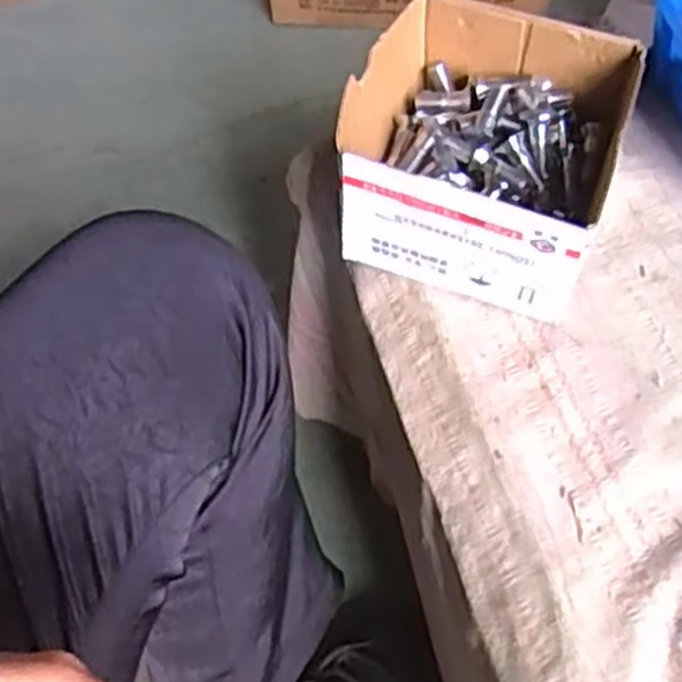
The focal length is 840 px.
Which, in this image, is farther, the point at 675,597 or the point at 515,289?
the point at 515,289

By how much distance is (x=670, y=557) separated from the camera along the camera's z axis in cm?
38.5

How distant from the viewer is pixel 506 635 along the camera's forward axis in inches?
14.96

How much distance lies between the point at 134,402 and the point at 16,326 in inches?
2.54

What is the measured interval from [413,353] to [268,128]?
606 millimetres

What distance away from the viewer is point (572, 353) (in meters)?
0.445

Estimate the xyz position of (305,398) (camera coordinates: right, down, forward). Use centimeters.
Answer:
(-3.0, 4.8, 72.4)

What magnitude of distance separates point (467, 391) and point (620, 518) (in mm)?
95

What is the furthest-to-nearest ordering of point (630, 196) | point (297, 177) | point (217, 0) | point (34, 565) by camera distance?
point (217, 0), point (297, 177), point (630, 196), point (34, 565)

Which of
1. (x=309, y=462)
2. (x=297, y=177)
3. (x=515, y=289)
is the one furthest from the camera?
(x=309, y=462)

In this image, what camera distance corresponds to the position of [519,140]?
462 millimetres

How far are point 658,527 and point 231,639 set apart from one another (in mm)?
226

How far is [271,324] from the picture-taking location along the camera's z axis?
417 mm

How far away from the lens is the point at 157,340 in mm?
368

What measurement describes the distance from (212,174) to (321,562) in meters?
0.563

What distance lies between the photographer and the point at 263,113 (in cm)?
100.7

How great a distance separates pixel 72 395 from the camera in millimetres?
362

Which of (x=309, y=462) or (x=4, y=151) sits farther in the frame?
(x=4, y=151)

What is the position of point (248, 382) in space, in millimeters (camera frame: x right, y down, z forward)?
(-43, 19, 397)

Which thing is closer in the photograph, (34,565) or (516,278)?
(34,565)

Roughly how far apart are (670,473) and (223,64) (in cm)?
83.3

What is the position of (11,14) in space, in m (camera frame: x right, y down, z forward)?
(-0.440, -0.437, 1.132)

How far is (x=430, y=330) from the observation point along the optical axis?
0.453m
